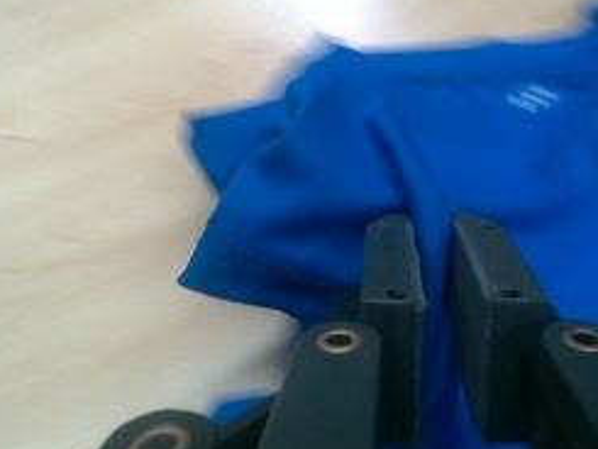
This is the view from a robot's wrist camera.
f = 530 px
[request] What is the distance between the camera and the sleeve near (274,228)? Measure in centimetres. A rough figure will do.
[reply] Estimated at 12 cm.
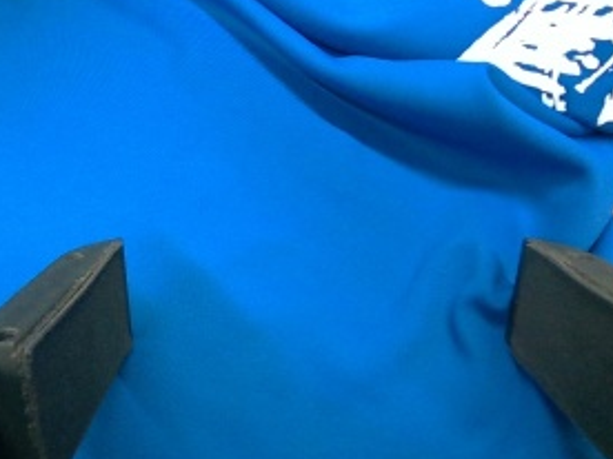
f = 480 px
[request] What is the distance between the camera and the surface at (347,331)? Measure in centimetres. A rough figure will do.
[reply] Estimated at 10 cm.
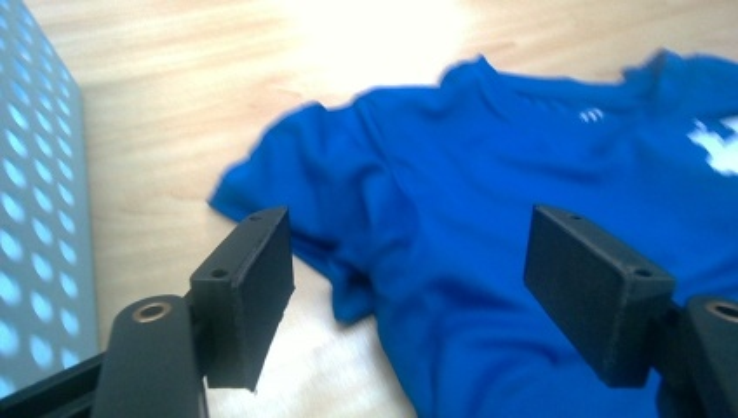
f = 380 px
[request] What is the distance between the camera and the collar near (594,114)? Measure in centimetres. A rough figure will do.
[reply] Estimated at 24 cm.
